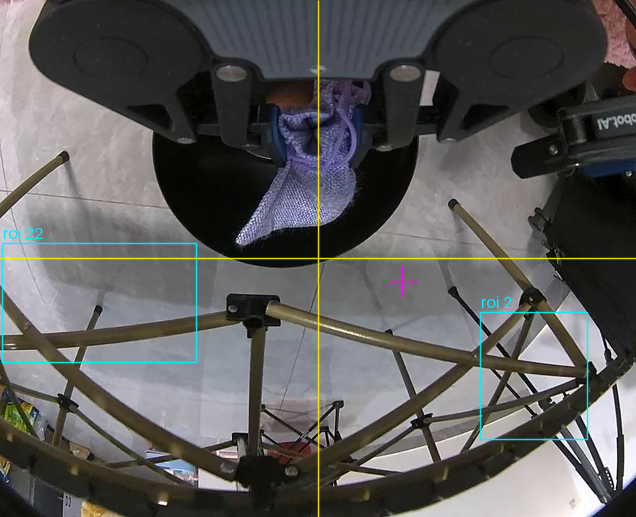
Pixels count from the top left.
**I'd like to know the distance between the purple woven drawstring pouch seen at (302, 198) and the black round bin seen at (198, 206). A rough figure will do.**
About 0.15 metres.

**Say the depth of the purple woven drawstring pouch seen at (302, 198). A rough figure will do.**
About 0.15 metres.

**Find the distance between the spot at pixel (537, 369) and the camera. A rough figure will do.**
About 0.22 metres.

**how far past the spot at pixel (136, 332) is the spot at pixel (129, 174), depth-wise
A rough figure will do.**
About 0.26 metres.

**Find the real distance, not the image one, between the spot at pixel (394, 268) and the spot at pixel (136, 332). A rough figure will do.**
About 0.57 metres.

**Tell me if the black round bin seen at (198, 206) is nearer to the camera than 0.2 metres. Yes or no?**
No.

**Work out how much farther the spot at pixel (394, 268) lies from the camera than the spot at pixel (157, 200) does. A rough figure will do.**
About 0.17 metres.

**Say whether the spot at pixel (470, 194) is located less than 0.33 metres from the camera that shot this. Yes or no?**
No.

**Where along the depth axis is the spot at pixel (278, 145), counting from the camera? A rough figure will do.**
About 0.11 metres.

